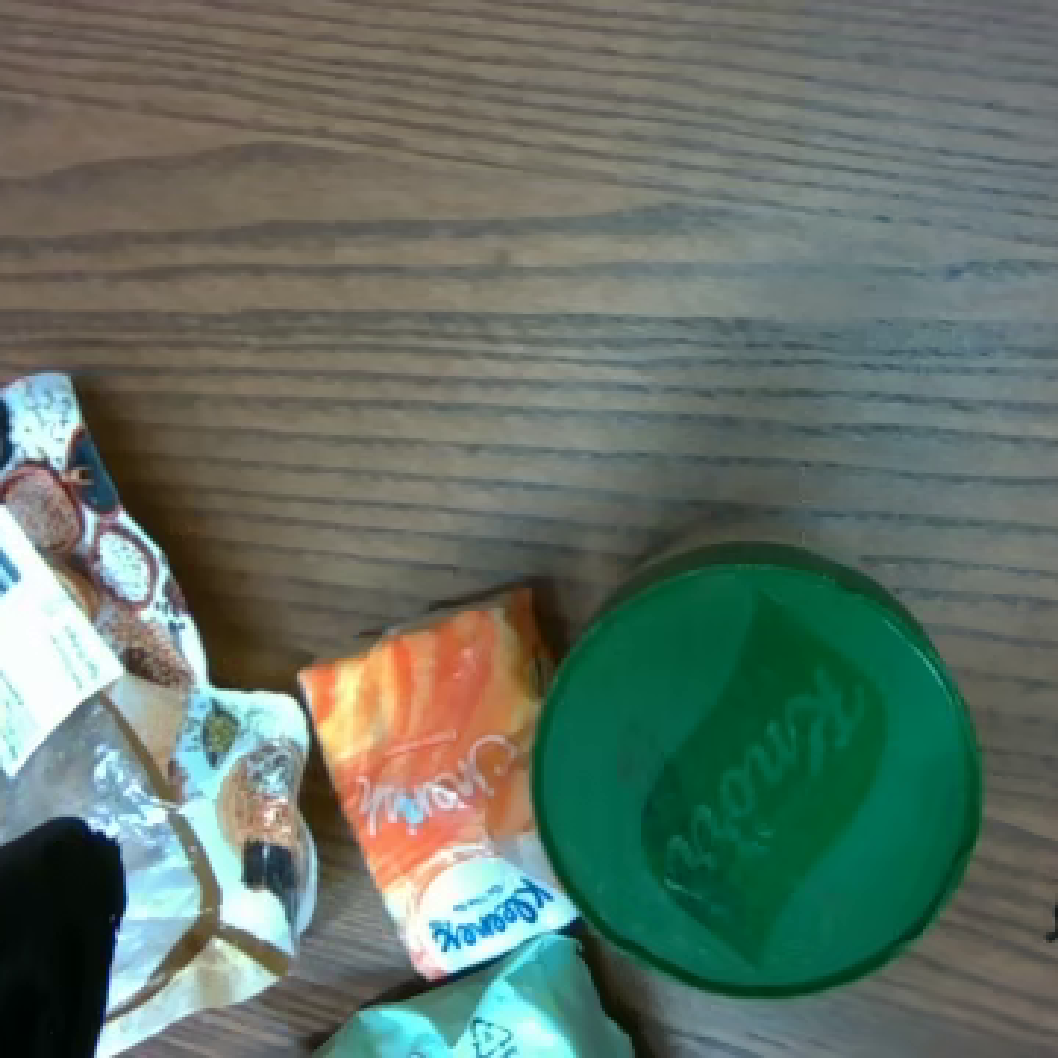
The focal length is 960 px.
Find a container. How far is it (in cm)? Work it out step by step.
Position in the image: (756, 768)
Edges: (557, 670), (962, 873)
Apparent span = sqrt((962 - 557)^2 + (873 - 670)^2) = 453 px
Physical span: about 6.4 cm
Depth = focal length * physical span / apparent span = 960 * 6.4 / 453 = 13.6 cm
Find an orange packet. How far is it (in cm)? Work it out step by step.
Position in the image: (436, 771)
Edges: (409, 629), (526, 939)
Apparent span = sqrt((526 - 409)^2 + (939 - 629)^2) = 331 px
Physical span: about 7.2 cm
Depth = focal length * physical span / apparent span = 960 * 7.2 / 331 = 20.9 cm
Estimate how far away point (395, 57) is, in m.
0.223
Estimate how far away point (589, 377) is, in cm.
22.1
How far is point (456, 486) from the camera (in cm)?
22.8
